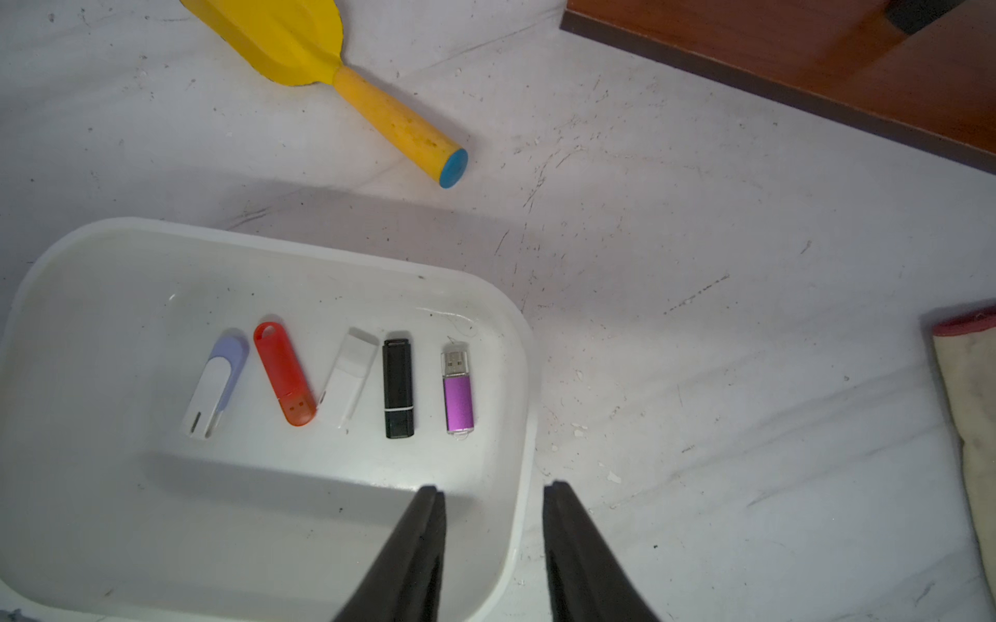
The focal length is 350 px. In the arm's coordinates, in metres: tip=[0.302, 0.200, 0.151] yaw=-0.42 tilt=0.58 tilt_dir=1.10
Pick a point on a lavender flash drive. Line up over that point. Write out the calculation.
Lavender flash drive: at (454, 359)
Where the gripper would land: (487, 413)
Gap right in the picture ≈ -0.022 m
Gap up in the picture ≈ 0.033 m
Picture right, in the arm's axes = (cos(yaw), sin(yaw)) = (cos(-0.42), sin(-0.42)) = (0.913, -0.408)
Picture up, in the arm's axes = (-sin(yaw), cos(yaw)) = (0.408, 0.913)
Move = gap right * picture right + gap up * picture up = -0.022 * (0.913, -0.408) + 0.033 * (0.408, 0.913) = (-0.007, 0.039) m
New position = tip + move = (0.302, 0.200) + (-0.007, 0.039) = (0.295, 0.239) m
Distance to move = sqrt((-0.007)^2 + 0.039^2) = 0.040 m
Lined up already (within 0.02 m)? 0.040 >= 0.02, so no
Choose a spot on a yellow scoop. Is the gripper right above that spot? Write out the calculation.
Yellow scoop: at (285, 35)
Where the gripper would land: (487, 413)
Gap right in the picture ≈ -0.138 m
Gap up in the picture ≈ 0.232 m
Picture right, in the arm's axes = (cos(yaw), sin(yaw)) = (cos(-0.42), sin(-0.42)) = (0.913, -0.408)
Picture up, in the arm's axes = (-sin(yaw), cos(yaw)) = (0.408, 0.913)
Move = gap right * picture right + gap up * picture up = -0.138 * (0.913, -0.408) + 0.232 * (0.408, 0.913) = (-0.031, 0.268) m
New position = tip + move = (0.302, 0.200) + (-0.031, 0.268) = (0.271, 0.468) m
Distance to move = sqrt((-0.031)^2 + 0.268^2) = 0.270 m
Lined up (within 0.02 m)? 0.270 >= 0.02, so no
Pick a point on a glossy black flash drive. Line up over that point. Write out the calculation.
Glossy black flash drive: at (399, 400)
Where the gripper would land: (487, 413)
Gap right in the picture ≈ -0.055 m
Gap up in the picture ≈ 0.008 m
Picture right, in the arm's axes = (cos(yaw), sin(yaw)) = (cos(-0.42), sin(-0.42)) = (0.913, -0.408)
Picture up, in the arm's axes = (-sin(yaw), cos(yaw)) = (0.408, 0.913)
Move = gap right * picture right + gap up * picture up = -0.055 * (0.913, -0.408) + 0.008 * (0.408, 0.913) = (-0.047, 0.030) m
New position = tip + move = (0.302, 0.200) + (-0.047, 0.030) = (0.255, 0.230) m
Distance to move = sqrt((-0.047)^2 + 0.030^2) = 0.056 m
Lined up already (within 0.02 m)? 0.056 >= 0.02, so no
